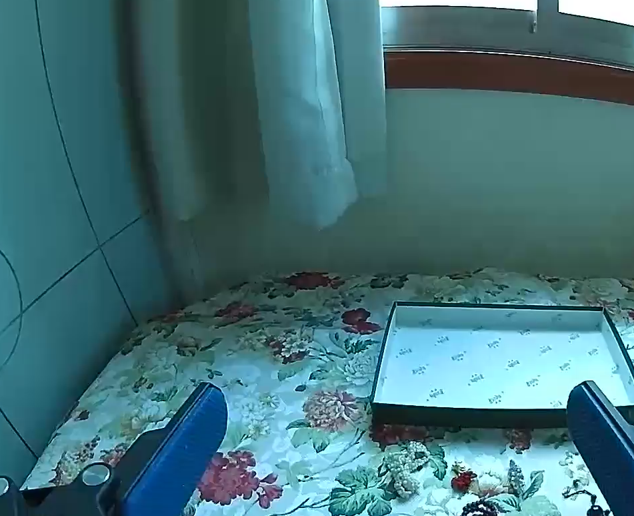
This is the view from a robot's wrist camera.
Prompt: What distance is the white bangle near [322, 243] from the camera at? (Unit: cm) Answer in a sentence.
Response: I'd need a view that shows the white bangle, and this one doesn't.

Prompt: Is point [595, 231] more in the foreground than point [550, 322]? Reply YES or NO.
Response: NO

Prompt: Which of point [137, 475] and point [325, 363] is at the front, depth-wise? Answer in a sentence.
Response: Point [137, 475] is closer.

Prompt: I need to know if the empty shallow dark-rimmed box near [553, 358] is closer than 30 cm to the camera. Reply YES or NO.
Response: NO

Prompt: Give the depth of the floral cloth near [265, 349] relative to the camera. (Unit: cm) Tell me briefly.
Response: Estimated at 60.0 cm.

